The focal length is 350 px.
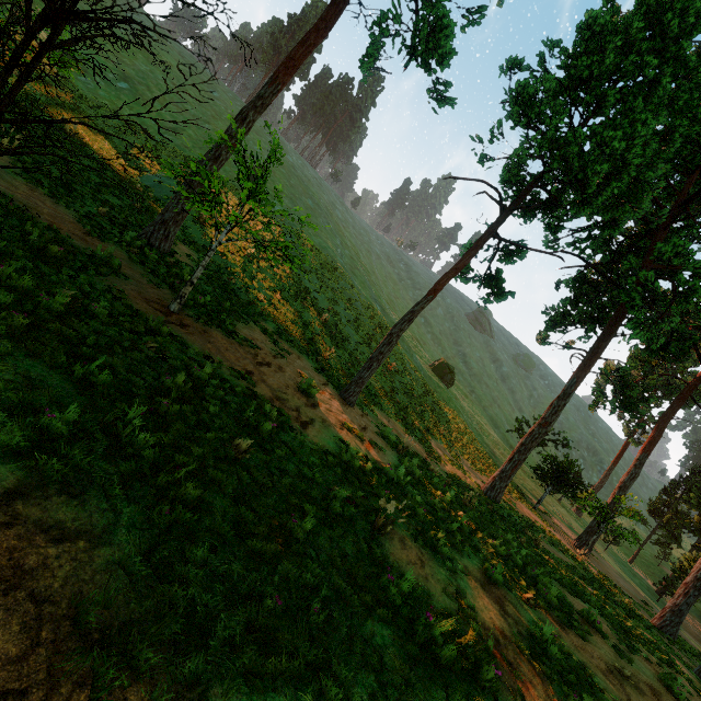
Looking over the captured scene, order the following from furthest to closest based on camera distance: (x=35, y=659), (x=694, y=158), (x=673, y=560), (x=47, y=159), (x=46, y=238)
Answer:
(x=673, y=560), (x=694, y=158), (x=47, y=159), (x=46, y=238), (x=35, y=659)

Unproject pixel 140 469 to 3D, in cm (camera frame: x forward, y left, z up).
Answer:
(419, 251, -142)

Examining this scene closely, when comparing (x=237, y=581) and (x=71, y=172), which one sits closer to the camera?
(x=237, y=581)

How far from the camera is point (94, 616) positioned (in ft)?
8.98

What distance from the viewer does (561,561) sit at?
16922mm

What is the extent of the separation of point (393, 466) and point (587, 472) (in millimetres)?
82769

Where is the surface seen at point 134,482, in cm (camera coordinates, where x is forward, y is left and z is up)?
(402, 248, -151)

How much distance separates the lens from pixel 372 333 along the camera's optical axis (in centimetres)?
3322

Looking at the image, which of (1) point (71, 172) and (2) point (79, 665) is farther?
(1) point (71, 172)

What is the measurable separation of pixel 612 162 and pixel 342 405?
14.8 m

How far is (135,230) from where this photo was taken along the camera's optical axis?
1347 centimetres

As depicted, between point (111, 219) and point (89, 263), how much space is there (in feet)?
19.3

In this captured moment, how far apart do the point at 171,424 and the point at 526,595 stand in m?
8.92

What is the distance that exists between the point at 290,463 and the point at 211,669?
3.76m

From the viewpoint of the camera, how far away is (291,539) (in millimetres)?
4910

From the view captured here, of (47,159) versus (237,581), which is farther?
(47,159)

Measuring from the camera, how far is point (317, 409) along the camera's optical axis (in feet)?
35.6

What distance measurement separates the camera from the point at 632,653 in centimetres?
953

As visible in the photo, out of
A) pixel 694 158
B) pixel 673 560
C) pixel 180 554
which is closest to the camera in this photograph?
pixel 180 554

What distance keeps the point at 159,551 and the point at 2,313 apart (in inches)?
150

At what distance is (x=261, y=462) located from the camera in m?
6.08

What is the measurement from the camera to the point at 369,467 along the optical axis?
883 cm

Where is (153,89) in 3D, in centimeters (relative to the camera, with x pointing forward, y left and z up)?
(3684, 2067, 2746)
